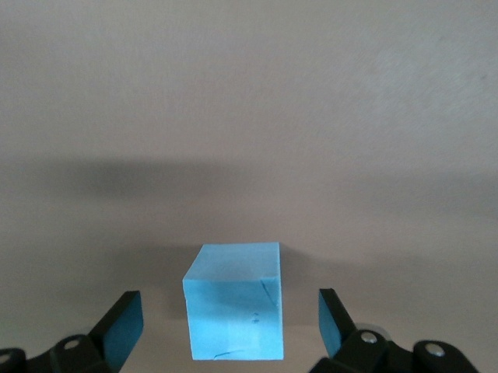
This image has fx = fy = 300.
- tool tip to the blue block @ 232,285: 0.02 metres
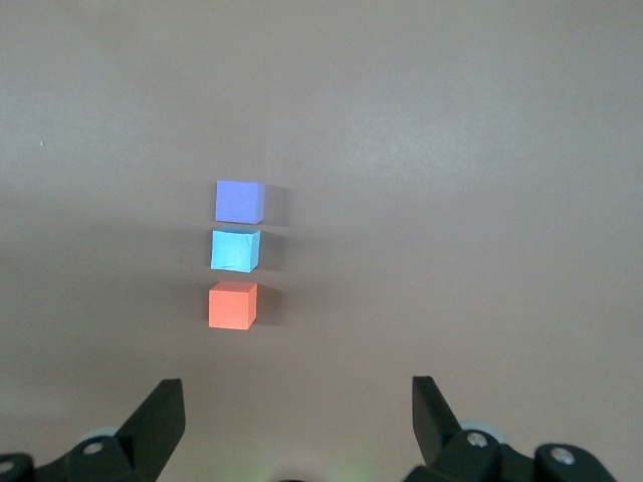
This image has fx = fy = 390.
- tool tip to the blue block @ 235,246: 0.44 metres
